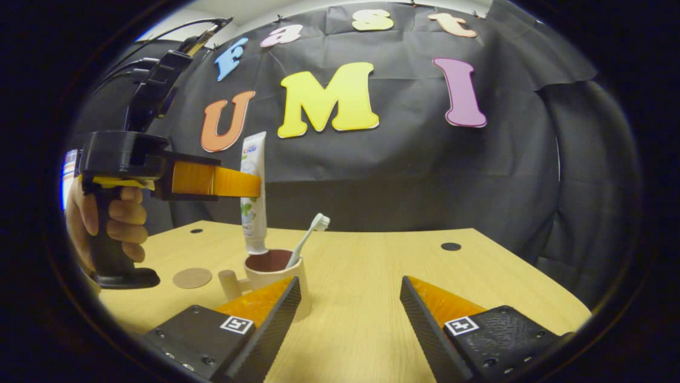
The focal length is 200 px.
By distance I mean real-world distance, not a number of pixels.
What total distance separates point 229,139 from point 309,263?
2.152 feet

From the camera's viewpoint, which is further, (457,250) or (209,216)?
(209,216)

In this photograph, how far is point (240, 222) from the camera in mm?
700

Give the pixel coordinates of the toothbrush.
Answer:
(316, 223)

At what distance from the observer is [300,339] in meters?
0.169

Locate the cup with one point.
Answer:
(273, 271)

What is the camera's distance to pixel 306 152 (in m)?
0.615

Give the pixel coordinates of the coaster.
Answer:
[192,277]

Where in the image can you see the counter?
(361, 314)

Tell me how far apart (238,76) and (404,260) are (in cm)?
108.3

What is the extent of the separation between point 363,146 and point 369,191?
0.155 metres

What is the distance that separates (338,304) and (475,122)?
25.31 inches

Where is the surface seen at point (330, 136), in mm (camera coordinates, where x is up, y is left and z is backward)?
(200, 32, -595)

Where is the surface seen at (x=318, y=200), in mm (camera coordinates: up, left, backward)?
(-32, 69, -622)

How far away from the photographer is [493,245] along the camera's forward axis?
0.361m

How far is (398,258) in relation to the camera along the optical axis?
0.389 m

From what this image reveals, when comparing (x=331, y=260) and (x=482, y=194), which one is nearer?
(x=331, y=260)

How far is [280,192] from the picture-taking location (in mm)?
646

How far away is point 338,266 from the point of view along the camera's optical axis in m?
0.375

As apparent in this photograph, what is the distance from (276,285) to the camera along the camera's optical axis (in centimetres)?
12.2

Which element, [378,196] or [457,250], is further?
[378,196]
